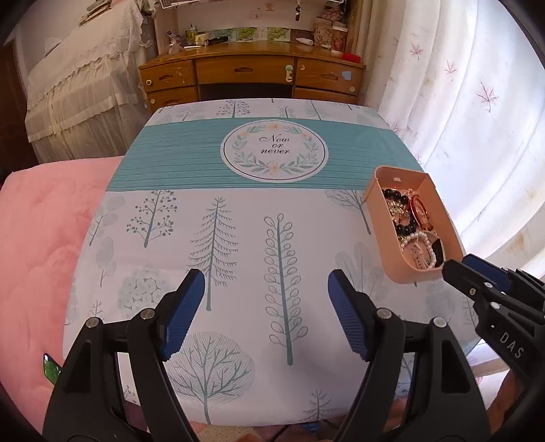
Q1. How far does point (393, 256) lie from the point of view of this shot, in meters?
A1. Roughly 0.217 m.

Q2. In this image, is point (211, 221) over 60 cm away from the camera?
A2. No.

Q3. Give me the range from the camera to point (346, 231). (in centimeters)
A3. The depth is 27.5 cm.

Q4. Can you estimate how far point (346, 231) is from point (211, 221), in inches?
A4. Just about 7.4 in.

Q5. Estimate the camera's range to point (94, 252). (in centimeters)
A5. Approximately 24.0 cm.

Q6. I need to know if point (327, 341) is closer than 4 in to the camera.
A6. No.

